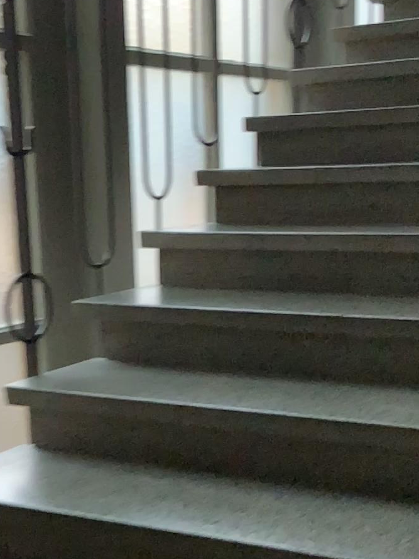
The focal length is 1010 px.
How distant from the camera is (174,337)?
2499 mm

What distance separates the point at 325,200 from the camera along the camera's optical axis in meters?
2.91

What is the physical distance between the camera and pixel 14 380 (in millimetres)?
2826

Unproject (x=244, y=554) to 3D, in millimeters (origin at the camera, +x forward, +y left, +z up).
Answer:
(1735, -63, -482)

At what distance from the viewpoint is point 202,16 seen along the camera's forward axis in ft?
11.0

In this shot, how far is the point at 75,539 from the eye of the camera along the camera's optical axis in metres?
1.89

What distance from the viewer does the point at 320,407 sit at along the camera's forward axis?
2034 mm

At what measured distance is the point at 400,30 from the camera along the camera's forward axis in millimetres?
3649

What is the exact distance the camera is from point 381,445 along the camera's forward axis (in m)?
1.93

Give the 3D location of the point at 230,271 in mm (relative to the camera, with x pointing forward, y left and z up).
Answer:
(2768, -58, 21)

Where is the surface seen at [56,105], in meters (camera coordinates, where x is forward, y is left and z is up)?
(2.82, 0.42, 0.47)

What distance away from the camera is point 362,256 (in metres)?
2.60
